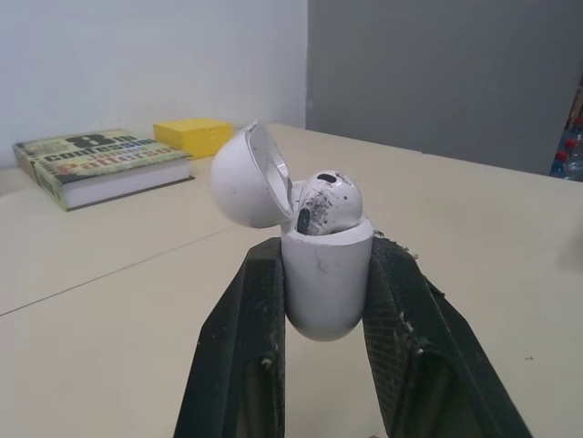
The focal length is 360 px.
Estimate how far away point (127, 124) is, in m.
0.62
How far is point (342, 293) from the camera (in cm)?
7.6
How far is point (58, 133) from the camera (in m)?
0.56
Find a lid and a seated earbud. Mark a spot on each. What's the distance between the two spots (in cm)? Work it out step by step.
Lid: at (241, 178), depth: about 7.0 cm
Seated earbud: at (327, 203), depth: about 7.3 cm
Gap across the image: about 1.8 cm
Depth gap = 7.3 - 7.0 = 0.3 cm
Straight-line distance = sqrt(gap across the image^2 + depth gap^2) = sqrt(1.8^2 + 0.3^2) = 1.8 cm
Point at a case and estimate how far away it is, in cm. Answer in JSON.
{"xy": [321, 292], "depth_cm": 7.5}
